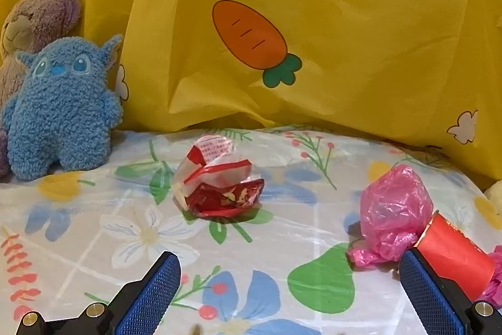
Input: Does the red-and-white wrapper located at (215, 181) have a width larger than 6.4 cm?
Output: yes
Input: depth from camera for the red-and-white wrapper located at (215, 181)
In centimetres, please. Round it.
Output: I'd say 24 cm.
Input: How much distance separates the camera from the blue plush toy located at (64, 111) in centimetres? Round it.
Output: Somewhere near 24 cm.
